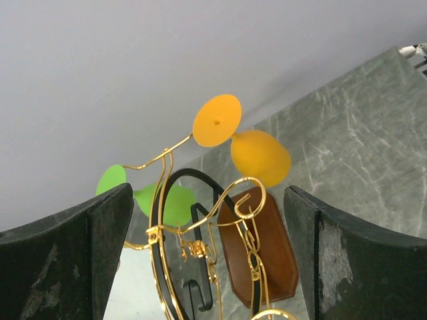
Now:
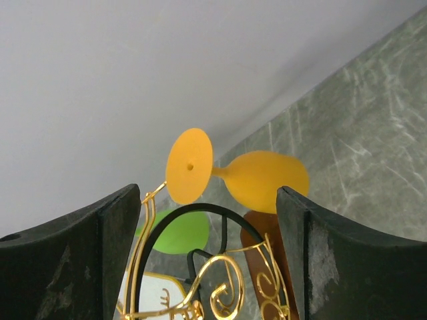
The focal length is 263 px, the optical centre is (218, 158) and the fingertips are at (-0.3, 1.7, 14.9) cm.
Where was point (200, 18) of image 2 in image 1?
[231, 24]
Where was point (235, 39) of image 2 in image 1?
[249, 48]
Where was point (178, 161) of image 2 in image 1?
[206, 118]
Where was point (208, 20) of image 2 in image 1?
[236, 27]
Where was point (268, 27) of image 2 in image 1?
[274, 45]
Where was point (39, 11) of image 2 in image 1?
out of view
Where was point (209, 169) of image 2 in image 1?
[235, 125]
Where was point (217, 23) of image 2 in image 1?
[242, 32]
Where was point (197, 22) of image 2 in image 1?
[228, 27]
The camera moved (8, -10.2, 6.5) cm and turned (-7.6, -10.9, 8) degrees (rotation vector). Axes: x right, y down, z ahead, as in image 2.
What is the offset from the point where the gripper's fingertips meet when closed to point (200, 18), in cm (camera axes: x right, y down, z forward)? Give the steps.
Match in image 1: (231, 24)
Lens distortion: small
Without the rotation = (231, 24) rotated by (7.6, 10.9, -8) degrees = (262, -31)
Parallax in x = 262 - 200 = 62 px
Pixels from centre = 262 - 218 = 44 px
Depth = (focal length * move right - pixels from centre * move ahead) / parallax = (263 * 8 - 44 * 6.5) / 62 = (2104 - 286) / 62 = 1818 / 62 = 29.3 cm
Right of the camera ≈ -2.0 cm
Down from the camera ≈ -15.8 cm
From the fingertips = (right, down, depth) - fingertips = (-2.0, -15.8, 29.3) - (-0.3, 1.7, 14.9) = (-1.7, -17.5, 14.4) cm
Is that point where the fingertips would close? no
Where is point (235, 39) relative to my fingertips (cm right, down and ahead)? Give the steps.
Match in image 1: (249, 48)
Lens distortion: small
Without the rotation = (249, 48) rotated by (7.6, 10.9, -8) degrees = (285, -8)
Parallax in x = 285 - 235 = 50 px
Pixels from centre = 285 - 218 = 67 px
Depth = (focal length * move right - pixels from centre * move ahead) / parallax = (263 * 8 - 67 * 6.5) / 50 = (2104 - 435.5) / 50 = 1668.5 / 50 = 33.4 cm
Right of the camera = (x - centre x) * depth / focal length = (235 - 218) * 33.4 / 263 = 2.2 cm
Down from the camera = (y - centre y) * depth / focal length = (39 - 158) * 33.4 / 263 = -15.1 cm
From the fingertips = (right, down, depth) - fingertips = (2.2, -15.1, 33.4) - (-0.3, 1.7, 14.9) = (2.5, -16.8, 18.5) cm
Is that point where the fingertips would close? no
